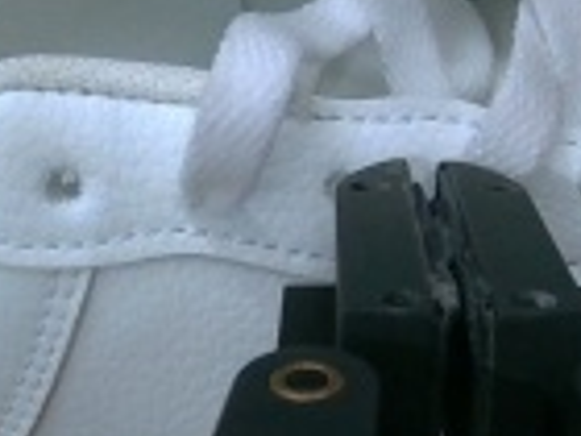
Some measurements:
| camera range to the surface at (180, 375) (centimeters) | 11.5 |
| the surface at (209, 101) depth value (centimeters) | 10.8 |
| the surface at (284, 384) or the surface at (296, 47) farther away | surface at (296, 47) |
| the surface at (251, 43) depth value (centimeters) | 11.6 |
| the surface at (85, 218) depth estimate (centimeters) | 11.4 |
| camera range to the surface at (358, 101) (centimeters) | 11.9 |
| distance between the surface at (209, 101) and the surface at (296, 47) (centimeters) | 1.6 |
